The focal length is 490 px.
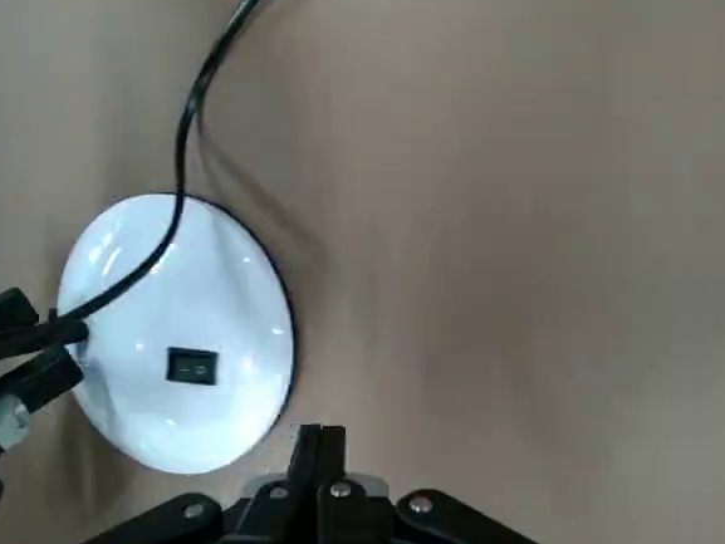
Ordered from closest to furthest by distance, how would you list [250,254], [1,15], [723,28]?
[723,28] < [250,254] < [1,15]

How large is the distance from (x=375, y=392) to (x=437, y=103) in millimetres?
124

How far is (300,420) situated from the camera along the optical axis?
0.743 ft

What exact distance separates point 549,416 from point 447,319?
0.054 m

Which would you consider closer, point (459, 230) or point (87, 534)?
point (459, 230)

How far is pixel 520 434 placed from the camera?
19.4cm

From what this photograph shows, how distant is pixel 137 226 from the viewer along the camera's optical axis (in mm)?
235

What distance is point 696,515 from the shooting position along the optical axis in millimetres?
175

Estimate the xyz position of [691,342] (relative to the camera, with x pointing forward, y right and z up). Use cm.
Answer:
(17.2, 11.5, -2.5)

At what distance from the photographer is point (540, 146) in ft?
0.599

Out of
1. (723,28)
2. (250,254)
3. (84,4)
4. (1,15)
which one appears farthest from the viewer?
(1,15)

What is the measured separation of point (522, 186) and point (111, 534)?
0.546ft

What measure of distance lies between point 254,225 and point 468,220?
0.097 meters

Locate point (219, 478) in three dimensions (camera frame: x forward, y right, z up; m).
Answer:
(0.245, -0.073, -0.106)

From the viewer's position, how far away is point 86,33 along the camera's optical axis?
250 millimetres

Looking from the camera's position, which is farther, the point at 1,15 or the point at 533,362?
the point at 1,15

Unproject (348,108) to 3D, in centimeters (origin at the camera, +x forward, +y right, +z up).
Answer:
(20.6, -0.6, 6.9)

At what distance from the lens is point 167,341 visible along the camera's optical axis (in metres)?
0.230

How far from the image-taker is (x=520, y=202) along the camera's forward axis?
0.186 metres

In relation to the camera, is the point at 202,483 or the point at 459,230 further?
the point at 202,483

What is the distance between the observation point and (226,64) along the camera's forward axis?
22.4 cm

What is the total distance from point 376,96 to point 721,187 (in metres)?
0.129

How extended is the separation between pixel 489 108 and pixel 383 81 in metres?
0.045
